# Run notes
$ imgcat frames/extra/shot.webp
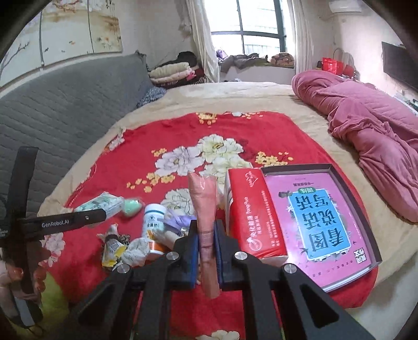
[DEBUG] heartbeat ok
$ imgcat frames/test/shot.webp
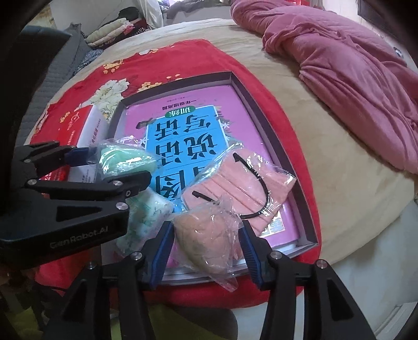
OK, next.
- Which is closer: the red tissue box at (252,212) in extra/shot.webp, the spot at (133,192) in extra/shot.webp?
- the red tissue box at (252,212) in extra/shot.webp
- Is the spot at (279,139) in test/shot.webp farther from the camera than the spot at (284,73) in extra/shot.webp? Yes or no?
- no
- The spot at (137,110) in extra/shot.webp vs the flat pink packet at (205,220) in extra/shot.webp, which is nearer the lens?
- the flat pink packet at (205,220) in extra/shot.webp
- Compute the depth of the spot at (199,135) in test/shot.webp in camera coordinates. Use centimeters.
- 21.4 centimetres
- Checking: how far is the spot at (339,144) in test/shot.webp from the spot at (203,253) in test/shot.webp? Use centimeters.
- 26.5 centimetres
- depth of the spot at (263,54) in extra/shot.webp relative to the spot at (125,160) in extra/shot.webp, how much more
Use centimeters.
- 167.4 centimetres
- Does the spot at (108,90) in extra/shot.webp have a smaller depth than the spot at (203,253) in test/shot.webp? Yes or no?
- no
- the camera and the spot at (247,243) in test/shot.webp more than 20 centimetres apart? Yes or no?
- no
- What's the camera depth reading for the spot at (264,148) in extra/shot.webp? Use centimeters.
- 48.5 centimetres
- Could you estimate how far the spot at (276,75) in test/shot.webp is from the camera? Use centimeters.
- 29.4 centimetres
